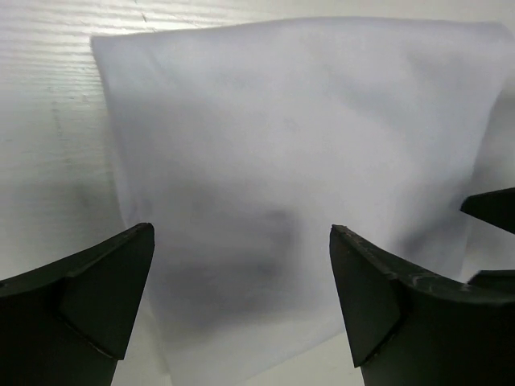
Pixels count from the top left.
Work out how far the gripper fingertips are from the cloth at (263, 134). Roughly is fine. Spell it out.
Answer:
three inches
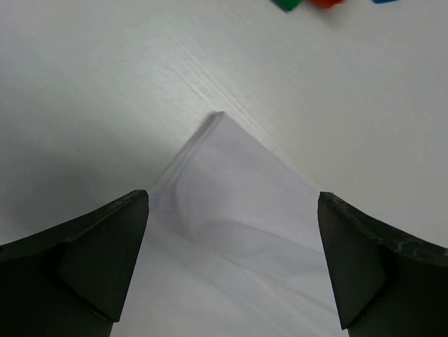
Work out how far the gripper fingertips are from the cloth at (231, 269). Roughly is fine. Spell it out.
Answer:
six inches
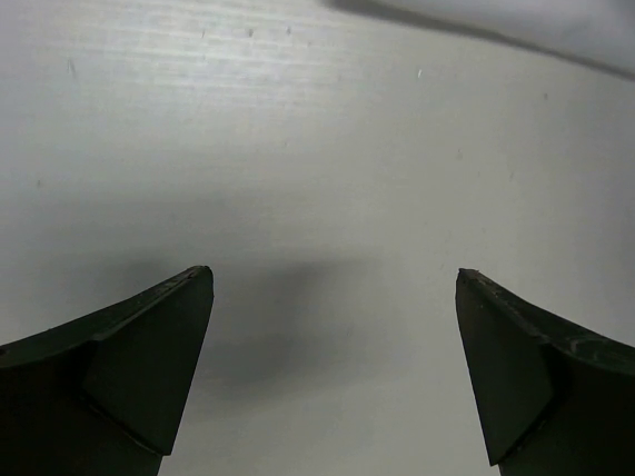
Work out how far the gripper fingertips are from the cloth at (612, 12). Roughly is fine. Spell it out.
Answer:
ten inches
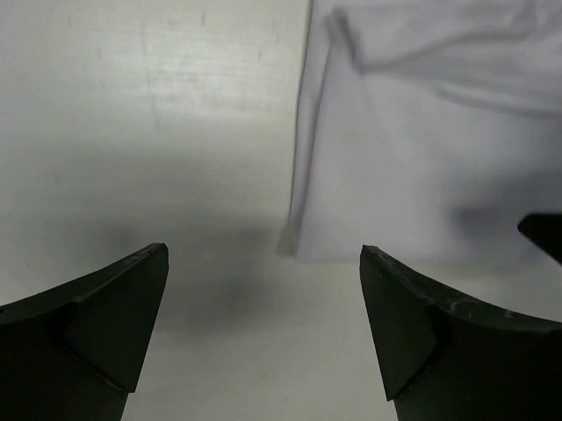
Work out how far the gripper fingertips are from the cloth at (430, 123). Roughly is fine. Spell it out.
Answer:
seven inches
